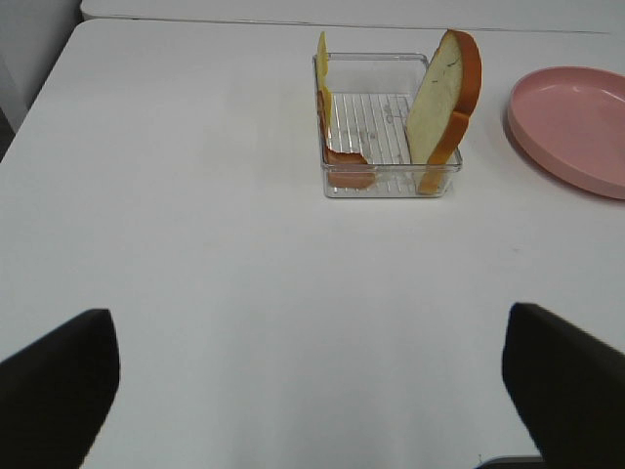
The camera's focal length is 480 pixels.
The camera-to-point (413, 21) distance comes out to 71.4 centimetres.
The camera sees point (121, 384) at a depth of 34.7 centimetres.
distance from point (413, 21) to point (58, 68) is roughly 48.6 centimetres
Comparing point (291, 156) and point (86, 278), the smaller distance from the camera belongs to point (86, 278).
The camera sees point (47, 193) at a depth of 46.0 centimetres.
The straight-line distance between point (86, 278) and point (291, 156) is 23.0 centimetres.
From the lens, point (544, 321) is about 10.6 centimetres away.
